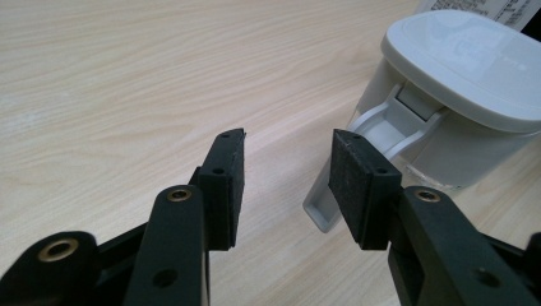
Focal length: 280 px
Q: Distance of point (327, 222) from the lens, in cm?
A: 15.5 cm
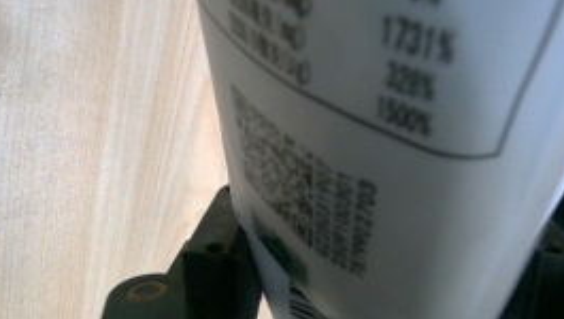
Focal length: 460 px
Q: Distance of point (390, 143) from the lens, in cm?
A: 4.7 cm
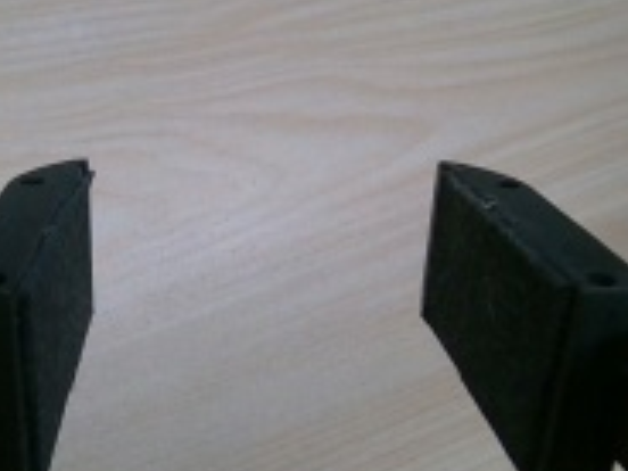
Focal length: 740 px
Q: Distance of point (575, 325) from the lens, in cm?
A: 8.3 cm
